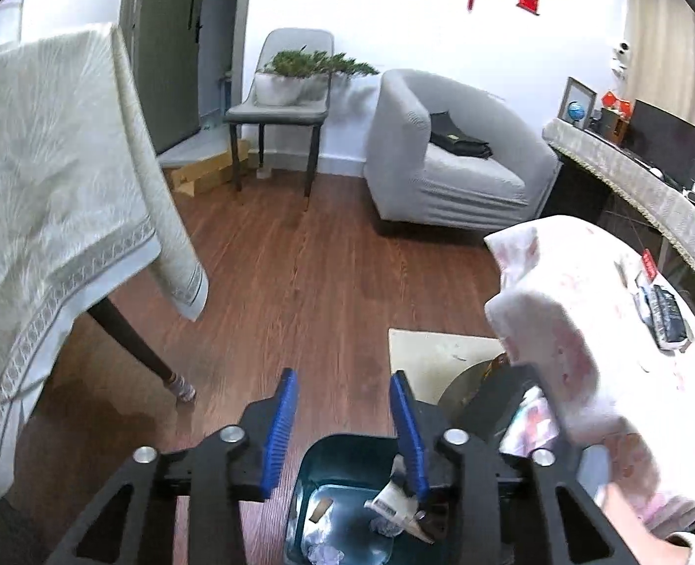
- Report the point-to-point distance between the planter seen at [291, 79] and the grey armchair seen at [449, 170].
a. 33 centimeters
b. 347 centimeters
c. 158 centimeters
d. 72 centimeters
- d.
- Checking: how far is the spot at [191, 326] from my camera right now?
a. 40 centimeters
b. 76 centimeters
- b.
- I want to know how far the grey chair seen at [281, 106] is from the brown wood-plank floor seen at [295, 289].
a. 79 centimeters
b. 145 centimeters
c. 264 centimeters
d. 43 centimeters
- a.
